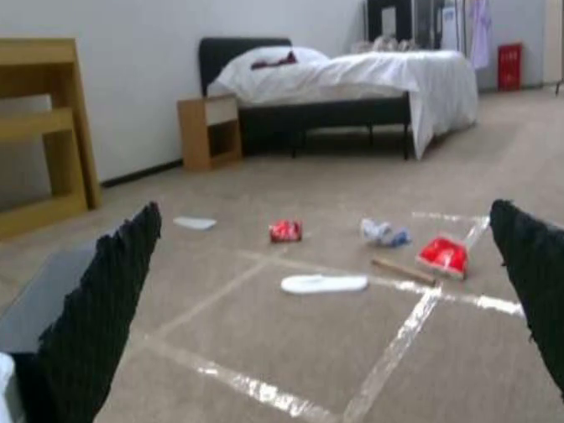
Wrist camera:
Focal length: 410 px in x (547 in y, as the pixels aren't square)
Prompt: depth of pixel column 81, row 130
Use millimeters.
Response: About 2549 millimeters.

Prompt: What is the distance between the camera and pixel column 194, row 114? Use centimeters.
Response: About 330 centimeters.

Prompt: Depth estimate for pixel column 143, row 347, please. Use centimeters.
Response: About 111 centimeters.

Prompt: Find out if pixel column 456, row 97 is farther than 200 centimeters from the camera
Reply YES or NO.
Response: YES.

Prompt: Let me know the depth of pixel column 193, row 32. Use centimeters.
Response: About 378 centimeters.

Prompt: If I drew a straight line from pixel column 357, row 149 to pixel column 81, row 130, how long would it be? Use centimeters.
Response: About 203 centimeters.

